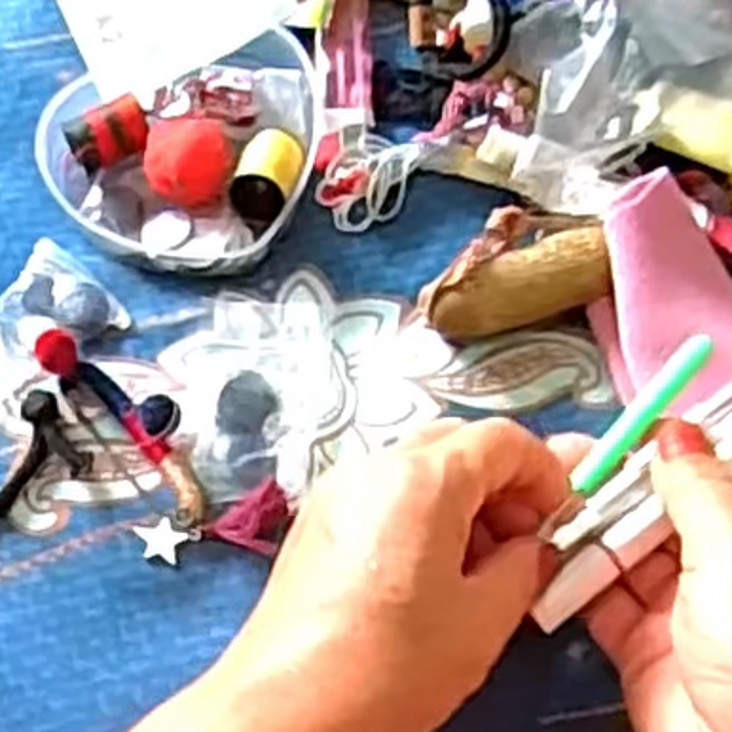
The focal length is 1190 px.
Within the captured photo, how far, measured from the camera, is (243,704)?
30.6 centimetres

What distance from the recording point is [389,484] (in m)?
0.33

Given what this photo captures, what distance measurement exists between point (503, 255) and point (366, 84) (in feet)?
0.30

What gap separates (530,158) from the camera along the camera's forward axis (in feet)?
1.46

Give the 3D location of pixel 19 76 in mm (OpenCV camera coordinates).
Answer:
(-137, -114, 471)

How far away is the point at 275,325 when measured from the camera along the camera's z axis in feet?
1.43

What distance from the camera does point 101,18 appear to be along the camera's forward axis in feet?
1.56

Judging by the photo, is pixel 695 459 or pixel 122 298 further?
pixel 122 298

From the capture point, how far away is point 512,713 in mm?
394

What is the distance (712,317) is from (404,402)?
10.6 centimetres

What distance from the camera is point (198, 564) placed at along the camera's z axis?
0.40 meters

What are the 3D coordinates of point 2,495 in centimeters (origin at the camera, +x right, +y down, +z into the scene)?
(-12.6, 4.5, 39.8)

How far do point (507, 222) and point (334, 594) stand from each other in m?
0.17

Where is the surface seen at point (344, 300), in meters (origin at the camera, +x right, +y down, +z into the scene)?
(-0.009, -0.023, 0.443)

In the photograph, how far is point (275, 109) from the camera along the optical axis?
46.8 cm

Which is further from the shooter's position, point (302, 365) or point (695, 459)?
point (302, 365)

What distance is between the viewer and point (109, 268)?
1.455 ft

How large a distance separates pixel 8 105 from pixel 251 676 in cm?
26.7

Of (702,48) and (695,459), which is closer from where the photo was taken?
(695,459)

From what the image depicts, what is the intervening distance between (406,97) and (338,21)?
0.04 meters

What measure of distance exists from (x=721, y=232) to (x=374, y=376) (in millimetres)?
129
